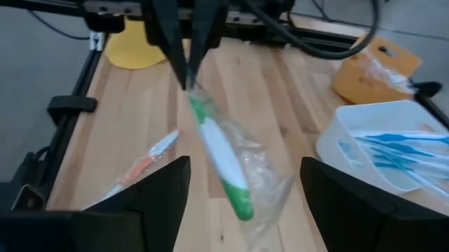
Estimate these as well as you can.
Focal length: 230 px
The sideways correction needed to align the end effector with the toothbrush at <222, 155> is one centimetre left.
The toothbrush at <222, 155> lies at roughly eleven centimetres from the camera.
